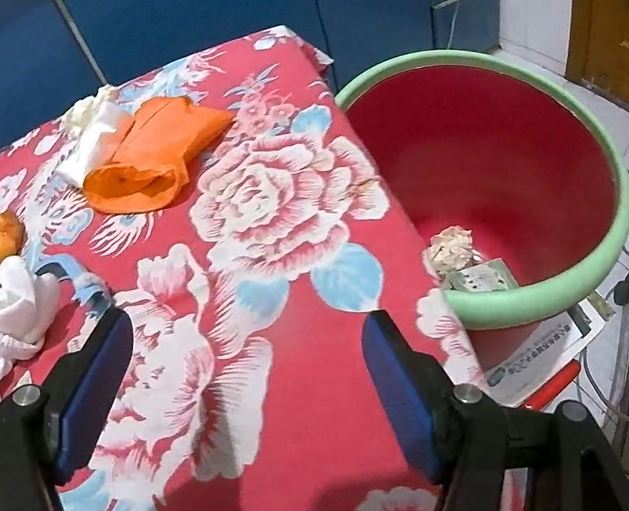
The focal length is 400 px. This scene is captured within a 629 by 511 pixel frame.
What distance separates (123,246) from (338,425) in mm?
171

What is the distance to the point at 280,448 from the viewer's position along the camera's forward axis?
14.7 centimetres

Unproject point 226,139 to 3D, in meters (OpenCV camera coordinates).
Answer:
(-0.062, -0.083, 0.271)

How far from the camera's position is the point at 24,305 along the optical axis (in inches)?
6.68

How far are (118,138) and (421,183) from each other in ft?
1.04

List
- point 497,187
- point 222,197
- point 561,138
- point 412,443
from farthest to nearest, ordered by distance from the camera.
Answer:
point 497,187
point 561,138
point 222,197
point 412,443

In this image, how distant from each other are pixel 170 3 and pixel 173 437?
0.67 m

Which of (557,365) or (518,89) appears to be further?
(557,365)

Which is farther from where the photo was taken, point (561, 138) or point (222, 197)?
point (561, 138)

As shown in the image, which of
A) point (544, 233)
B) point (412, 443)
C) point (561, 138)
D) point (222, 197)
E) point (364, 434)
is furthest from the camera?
point (544, 233)

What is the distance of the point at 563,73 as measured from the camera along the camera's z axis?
1.06 m

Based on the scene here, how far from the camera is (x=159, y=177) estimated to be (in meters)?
0.24

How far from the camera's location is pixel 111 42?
1.737ft

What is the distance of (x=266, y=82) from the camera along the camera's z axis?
308 millimetres

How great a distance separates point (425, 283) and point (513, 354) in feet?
1.01

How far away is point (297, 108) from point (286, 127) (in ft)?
0.07

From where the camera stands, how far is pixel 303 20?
724 mm

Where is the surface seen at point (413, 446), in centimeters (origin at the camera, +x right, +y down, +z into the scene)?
(2.4, 4.4, 8.1)

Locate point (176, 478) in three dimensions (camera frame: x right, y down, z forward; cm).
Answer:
(-5.4, 9.8, 14.4)

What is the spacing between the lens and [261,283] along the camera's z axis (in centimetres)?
19.4

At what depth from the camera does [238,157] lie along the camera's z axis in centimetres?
25.4

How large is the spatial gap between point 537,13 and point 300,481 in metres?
1.43
